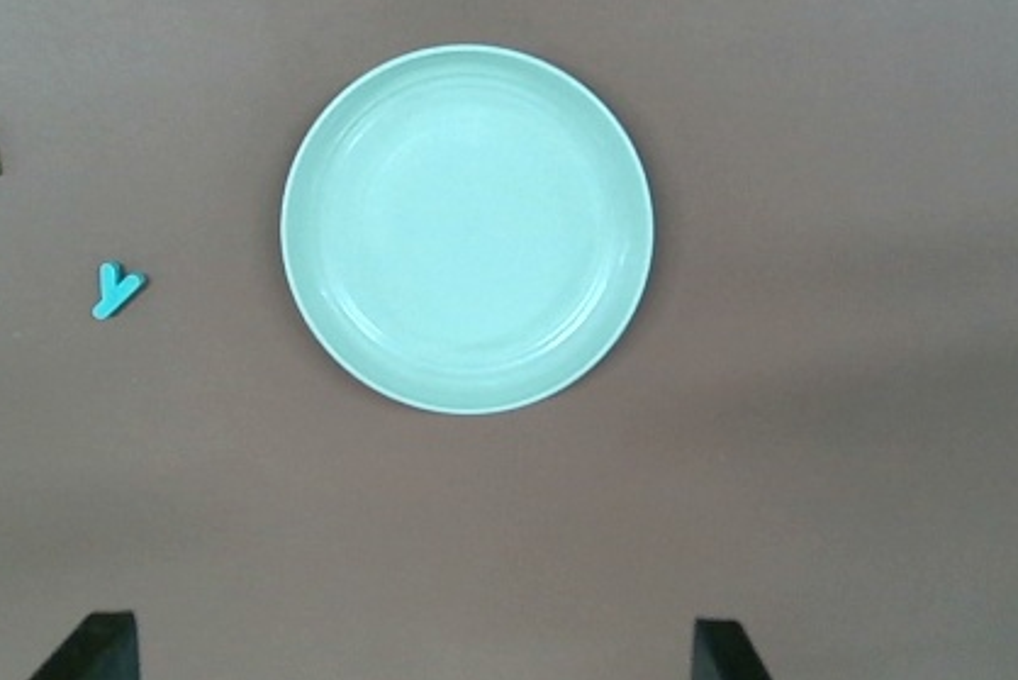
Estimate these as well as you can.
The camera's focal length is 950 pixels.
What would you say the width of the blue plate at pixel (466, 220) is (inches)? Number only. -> 8
